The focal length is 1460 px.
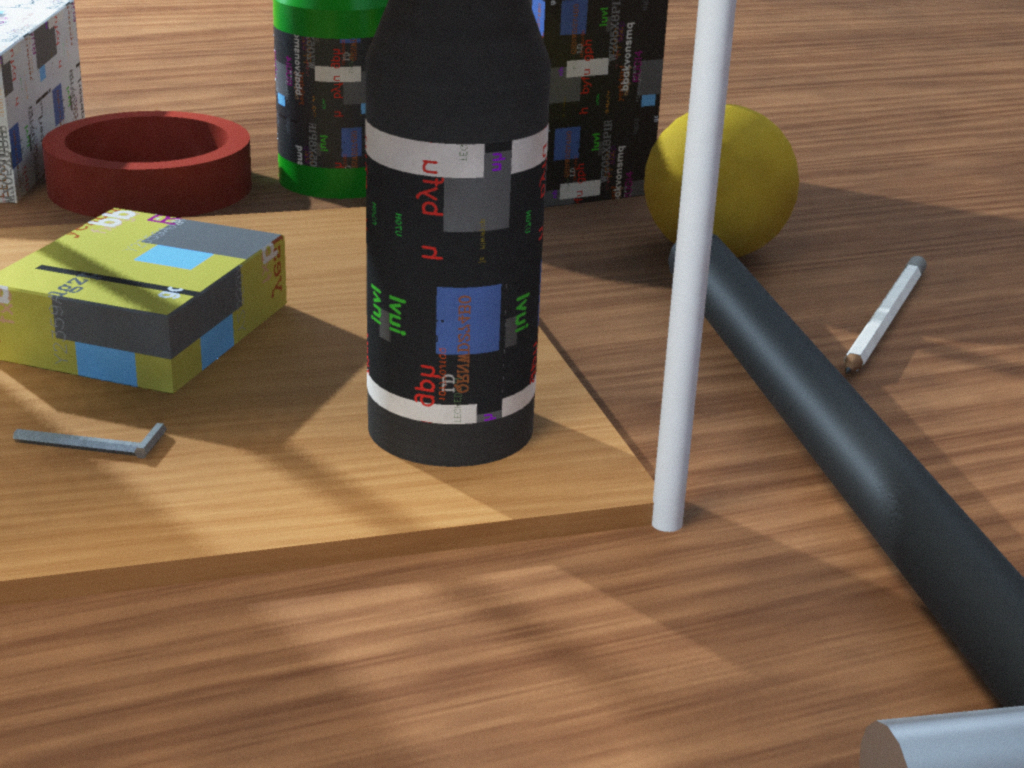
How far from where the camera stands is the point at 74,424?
46.8cm

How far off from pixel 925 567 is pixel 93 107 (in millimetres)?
590

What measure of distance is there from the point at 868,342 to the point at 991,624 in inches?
7.99

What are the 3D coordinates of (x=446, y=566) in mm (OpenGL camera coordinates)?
(-19, -52, -416)

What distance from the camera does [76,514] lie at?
0.419m

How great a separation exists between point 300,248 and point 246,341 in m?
0.096

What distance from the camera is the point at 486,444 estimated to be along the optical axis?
0.452 m

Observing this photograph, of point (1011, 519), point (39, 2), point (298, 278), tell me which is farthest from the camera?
point (39, 2)

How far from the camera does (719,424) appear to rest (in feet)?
1.647

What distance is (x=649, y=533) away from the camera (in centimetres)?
43.6

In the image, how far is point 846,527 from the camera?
444 millimetres

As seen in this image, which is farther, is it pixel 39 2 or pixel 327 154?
pixel 39 2

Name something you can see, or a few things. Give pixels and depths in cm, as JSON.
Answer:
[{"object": "ball", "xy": [743, 180], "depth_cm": 60.3}, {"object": "pencil", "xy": [884, 315], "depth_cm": 57.5}]

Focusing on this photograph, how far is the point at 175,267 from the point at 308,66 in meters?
0.191

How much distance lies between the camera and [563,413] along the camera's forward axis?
488mm

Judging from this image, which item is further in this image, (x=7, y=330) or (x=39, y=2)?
(x=39, y=2)

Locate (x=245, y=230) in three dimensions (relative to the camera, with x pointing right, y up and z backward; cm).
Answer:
(-10.0, 5.8, -55.0)

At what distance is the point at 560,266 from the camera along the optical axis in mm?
630
